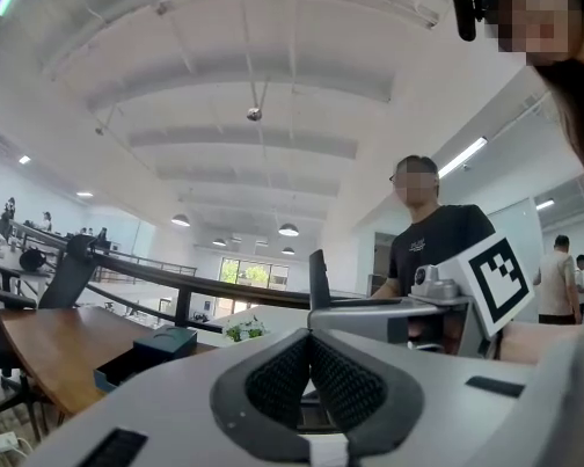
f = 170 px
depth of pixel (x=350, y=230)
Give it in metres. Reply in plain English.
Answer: Along the camera's viewing axis, pixel (x=350, y=230) is 3.31 metres out.
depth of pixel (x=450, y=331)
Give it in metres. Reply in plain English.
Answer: Along the camera's viewing axis, pixel (x=450, y=331) is 0.10 metres out.
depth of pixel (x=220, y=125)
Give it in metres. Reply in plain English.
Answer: Along the camera's viewing axis, pixel (x=220, y=125) is 3.05 metres out.
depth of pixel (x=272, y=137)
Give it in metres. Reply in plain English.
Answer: Along the camera's viewing axis, pixel (x=272, y=137) is 3.17 metres out.
